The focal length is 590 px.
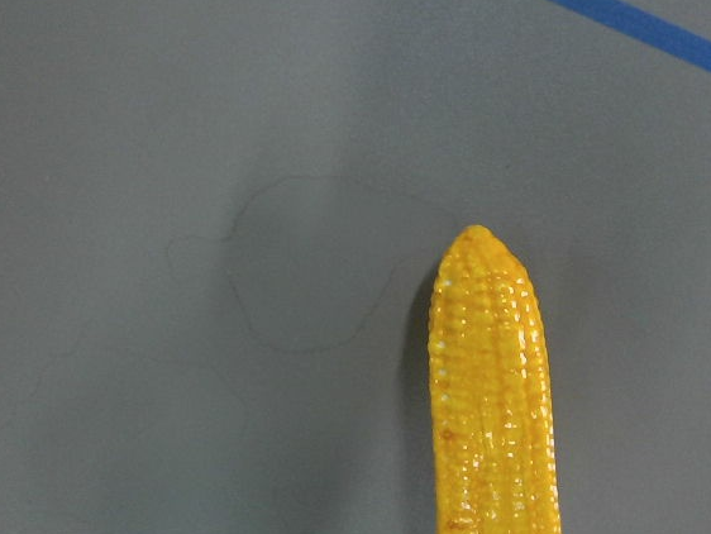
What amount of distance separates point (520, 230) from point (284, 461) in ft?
0.411

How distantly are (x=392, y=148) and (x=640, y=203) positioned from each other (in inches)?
3.71

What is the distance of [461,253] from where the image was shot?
19.2cm

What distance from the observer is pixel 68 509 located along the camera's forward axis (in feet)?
0.754

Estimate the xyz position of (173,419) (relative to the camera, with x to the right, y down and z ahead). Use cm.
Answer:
(-6.9, 5.8, 22.6)

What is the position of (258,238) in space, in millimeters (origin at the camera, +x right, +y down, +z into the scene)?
(-36, -11, 218)

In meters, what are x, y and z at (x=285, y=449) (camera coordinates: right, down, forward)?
(-0.027, 0.070, 0.227)

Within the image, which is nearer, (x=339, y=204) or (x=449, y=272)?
(x=449, y=272)

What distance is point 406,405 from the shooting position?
0.224 m

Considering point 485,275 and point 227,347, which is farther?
point 227,347

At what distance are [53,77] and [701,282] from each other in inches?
9.88

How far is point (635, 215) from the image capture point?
0.706ft

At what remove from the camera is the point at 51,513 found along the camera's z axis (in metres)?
0.230

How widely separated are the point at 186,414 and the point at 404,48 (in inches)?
6.25

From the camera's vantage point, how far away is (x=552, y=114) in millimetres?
212

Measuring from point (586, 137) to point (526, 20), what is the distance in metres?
0.047

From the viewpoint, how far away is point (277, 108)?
213mm

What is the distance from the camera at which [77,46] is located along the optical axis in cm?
21.2

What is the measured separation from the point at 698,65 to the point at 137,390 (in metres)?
0.241

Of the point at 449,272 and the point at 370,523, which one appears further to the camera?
the point at 370,523

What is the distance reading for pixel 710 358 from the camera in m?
0.221
